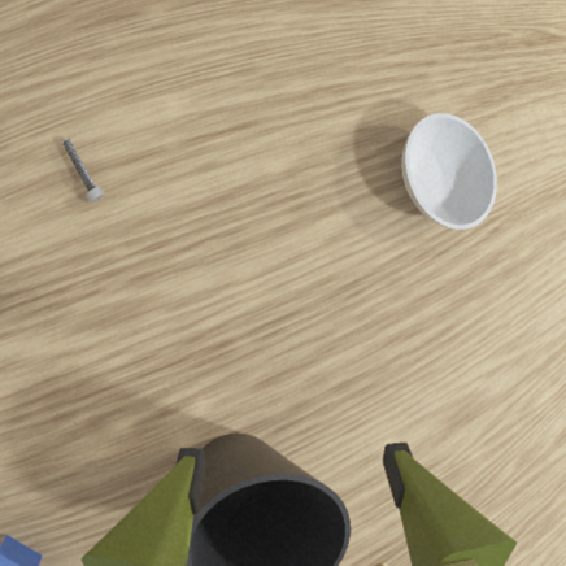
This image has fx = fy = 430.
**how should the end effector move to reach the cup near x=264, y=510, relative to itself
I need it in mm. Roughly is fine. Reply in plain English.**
Expressed in the hand's own frame, the displacement to the cup near x=264, y=510 is 14 mm left, 115 mm down and 68 mm forward.

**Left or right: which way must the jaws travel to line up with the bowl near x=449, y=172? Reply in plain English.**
The side of the gripper that the bowl near x=449, y=172 is on is the right.

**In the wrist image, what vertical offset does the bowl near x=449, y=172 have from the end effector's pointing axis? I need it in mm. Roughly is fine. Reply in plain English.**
In the eye-in-hand camera, the up/down gap between the gripper's aim and the bowl near x=449, y=172 is 88 mm up.

